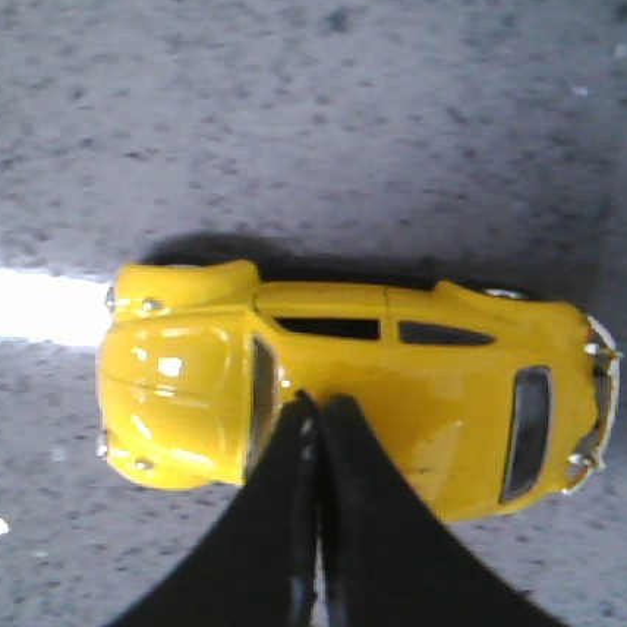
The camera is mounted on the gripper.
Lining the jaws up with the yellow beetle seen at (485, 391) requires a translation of 0.028m to the right and 0.005m up.
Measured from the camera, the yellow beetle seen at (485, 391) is 0.126m away.
